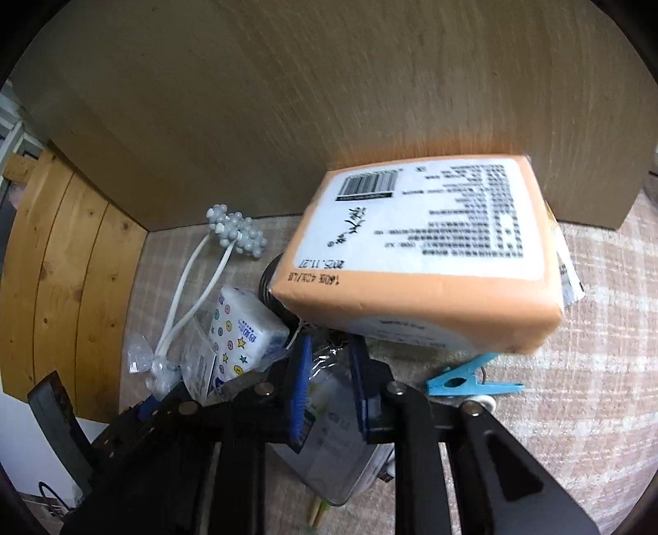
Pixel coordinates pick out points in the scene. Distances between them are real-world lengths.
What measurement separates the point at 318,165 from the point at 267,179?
1.71 inches

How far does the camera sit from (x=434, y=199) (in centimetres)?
9.0

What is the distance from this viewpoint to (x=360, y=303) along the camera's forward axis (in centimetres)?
8.5

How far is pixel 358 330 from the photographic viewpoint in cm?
10.7

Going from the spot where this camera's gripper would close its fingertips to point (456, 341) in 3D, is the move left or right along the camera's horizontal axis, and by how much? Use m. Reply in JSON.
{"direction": "right", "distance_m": 0.047}

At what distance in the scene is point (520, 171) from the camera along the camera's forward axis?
0.080 m

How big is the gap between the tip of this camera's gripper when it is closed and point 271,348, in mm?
40

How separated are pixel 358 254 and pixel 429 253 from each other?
2.8 centimetres

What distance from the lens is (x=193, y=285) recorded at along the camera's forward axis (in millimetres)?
245

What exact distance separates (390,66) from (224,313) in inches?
6.46

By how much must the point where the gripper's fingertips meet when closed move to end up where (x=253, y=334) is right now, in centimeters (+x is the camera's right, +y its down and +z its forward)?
(-4.5, -0.1, 1.0)

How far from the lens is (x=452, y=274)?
0.233 ft

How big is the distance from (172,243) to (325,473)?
0.321 m

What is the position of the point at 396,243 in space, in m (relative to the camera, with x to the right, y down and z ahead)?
(0.024, -0.010, 0.088)

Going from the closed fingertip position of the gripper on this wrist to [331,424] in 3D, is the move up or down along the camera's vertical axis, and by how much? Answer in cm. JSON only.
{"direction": "down", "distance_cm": 4.0}

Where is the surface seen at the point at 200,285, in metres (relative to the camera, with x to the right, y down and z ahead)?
(-0.134, 0.014, 0.238)

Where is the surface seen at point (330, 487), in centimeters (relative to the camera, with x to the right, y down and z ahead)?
(0.0, 11.1, 9.5)

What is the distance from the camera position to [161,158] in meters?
0.154

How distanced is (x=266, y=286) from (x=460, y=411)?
0.497 feet

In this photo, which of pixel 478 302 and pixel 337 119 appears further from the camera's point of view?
pixel 337 119

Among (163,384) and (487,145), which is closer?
(487,145)

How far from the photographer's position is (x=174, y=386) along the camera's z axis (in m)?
0.195

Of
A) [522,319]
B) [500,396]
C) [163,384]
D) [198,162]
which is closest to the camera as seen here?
[522,319]

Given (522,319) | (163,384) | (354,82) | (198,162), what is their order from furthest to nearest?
(163,384)
(198,162)
(354,82)
(522,319)

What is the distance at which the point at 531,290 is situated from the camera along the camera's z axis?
57mm

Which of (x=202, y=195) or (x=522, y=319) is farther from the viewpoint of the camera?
(x=202, y=195)
